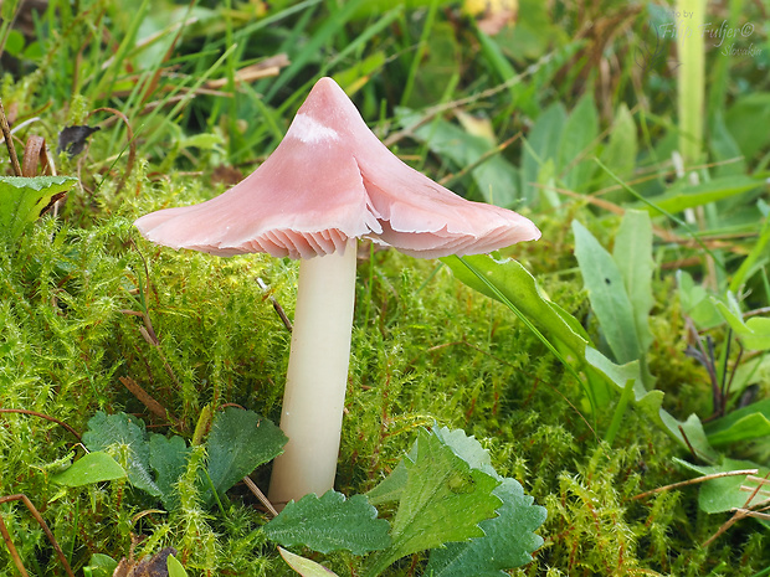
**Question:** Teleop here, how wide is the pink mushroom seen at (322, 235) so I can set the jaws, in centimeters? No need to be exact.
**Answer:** 7

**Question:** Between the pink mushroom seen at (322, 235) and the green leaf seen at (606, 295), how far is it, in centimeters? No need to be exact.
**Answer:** 9

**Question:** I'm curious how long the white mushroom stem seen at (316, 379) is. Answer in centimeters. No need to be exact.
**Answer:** 5

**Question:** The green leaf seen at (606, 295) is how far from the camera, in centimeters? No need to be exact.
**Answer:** 24

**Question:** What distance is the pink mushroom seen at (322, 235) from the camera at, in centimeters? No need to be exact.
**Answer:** 17

